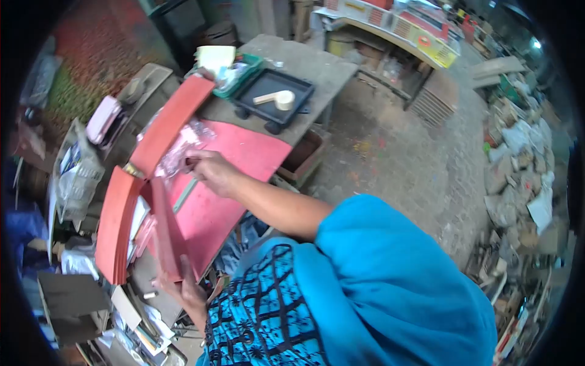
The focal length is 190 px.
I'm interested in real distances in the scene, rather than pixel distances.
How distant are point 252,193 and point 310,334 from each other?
8.48 inches

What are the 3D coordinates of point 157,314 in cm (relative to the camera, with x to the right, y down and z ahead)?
(-53.6, 51.0, 45.2)

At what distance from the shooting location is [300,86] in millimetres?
601

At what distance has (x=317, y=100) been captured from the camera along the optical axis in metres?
0.660

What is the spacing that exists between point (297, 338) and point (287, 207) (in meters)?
0.186

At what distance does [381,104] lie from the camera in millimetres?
1415

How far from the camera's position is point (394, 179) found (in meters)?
1.252

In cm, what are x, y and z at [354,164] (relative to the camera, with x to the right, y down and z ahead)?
(44.1, -13.1, 129.5)

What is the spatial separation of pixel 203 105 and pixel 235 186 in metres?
0.663

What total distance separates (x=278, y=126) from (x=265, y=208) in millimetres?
395

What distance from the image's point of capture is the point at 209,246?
20.76 inches

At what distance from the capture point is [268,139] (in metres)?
0.605

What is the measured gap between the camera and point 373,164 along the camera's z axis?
51.10 inches

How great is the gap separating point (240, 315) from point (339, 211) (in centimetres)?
18.5

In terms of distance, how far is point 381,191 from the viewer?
4.095 feet

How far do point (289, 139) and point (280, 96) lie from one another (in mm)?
154

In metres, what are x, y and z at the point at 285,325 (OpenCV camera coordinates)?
(-0.007, 0.123, 0.128)

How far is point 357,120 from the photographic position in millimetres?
1397
